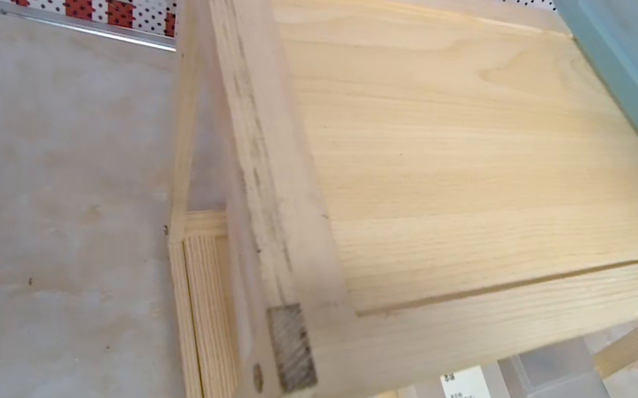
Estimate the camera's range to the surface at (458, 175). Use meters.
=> That's 0.196 meters.
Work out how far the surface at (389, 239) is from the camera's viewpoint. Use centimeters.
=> Approximately 17.0 centimeters.
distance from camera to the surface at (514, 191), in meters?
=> It's roughly 0.198 meters from the lens.
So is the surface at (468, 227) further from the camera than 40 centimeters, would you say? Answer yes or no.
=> No.
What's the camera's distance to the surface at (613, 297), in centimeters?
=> Approximately 17.3 centimeters.
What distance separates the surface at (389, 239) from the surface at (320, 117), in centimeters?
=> I get 5.3 centimeters.
